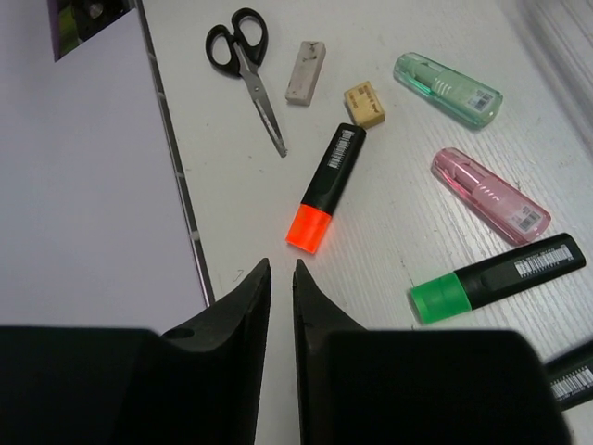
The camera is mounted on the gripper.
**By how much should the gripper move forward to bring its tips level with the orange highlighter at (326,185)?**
I'd say 12.0 centimeters.

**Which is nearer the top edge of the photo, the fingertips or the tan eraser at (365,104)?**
The tan eraser at (365,104) is closer to the top edge than the fingertips.

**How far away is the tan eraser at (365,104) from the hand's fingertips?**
18.5 centimeters away.

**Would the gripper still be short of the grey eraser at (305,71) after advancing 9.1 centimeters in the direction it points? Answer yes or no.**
Yes

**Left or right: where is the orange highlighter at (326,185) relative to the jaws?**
My answer: right.

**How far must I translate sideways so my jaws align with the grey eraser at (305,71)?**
Roughly 1.2 centimeters to the right for the grey eraser at (305,71).

